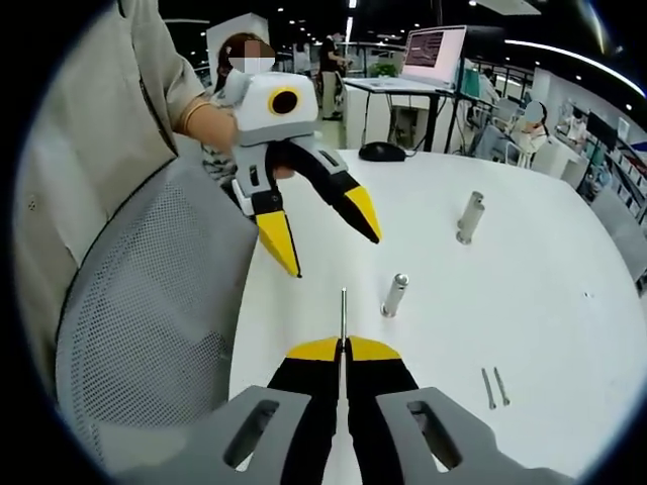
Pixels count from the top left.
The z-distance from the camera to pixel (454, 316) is 8 in.
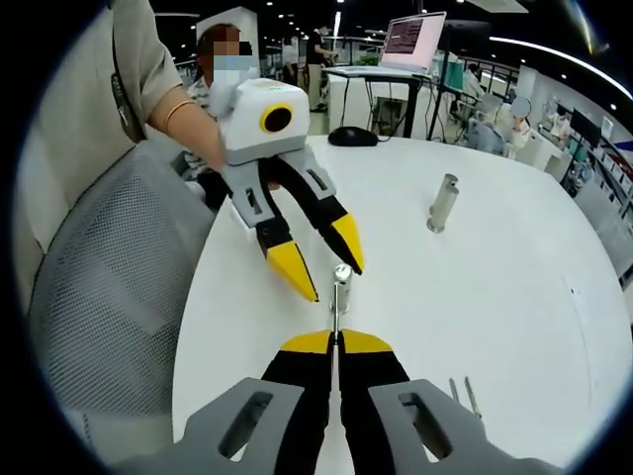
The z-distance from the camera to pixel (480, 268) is 8 in.
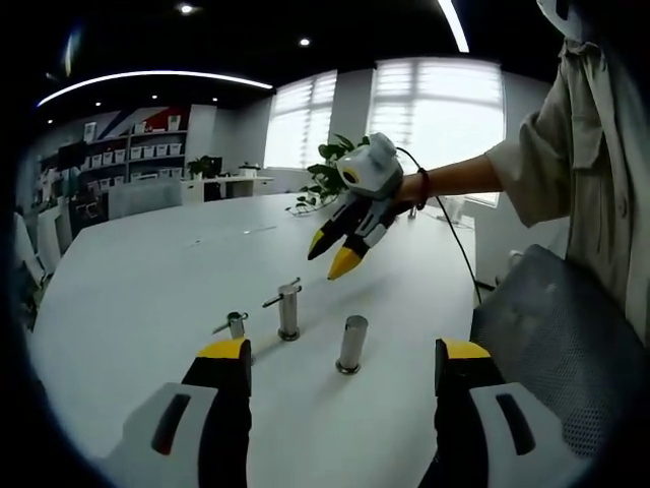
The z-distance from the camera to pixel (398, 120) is 90 in.
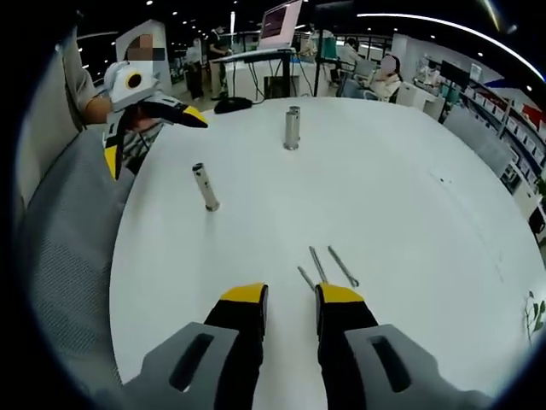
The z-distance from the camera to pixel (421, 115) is 24 in.
